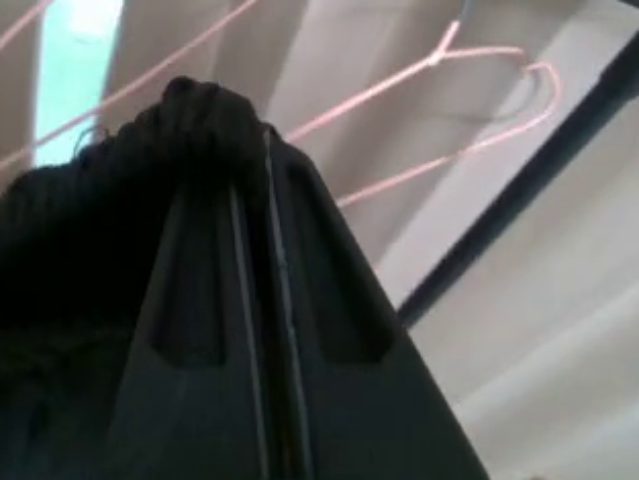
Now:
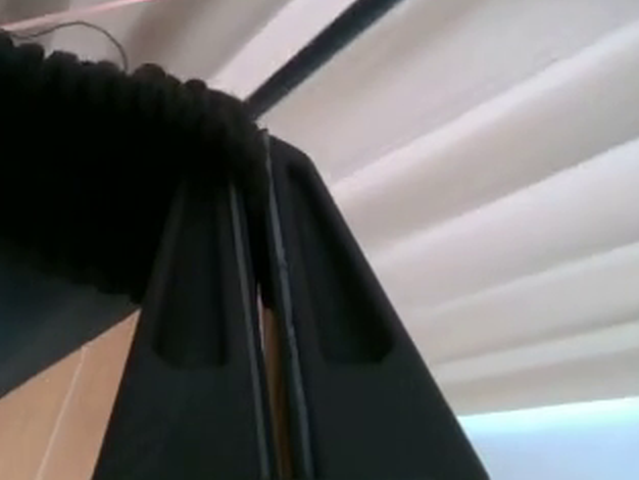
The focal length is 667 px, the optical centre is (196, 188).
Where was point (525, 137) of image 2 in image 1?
out of view
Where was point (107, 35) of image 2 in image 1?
hidden
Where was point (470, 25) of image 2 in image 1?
[626, 190]
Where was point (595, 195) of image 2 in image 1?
out of view
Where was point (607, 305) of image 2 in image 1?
out of view
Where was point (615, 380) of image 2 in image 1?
out of view
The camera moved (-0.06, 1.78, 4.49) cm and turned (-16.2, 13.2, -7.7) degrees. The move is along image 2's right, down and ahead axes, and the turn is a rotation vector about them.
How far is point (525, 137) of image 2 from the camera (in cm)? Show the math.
In image 1: out of view, so can't triangulate
Estimated depth: about 75.0 cm
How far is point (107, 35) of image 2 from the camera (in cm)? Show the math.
In image 1: hidden, so can't triangulate
Estimated depth: about 83.8 cm
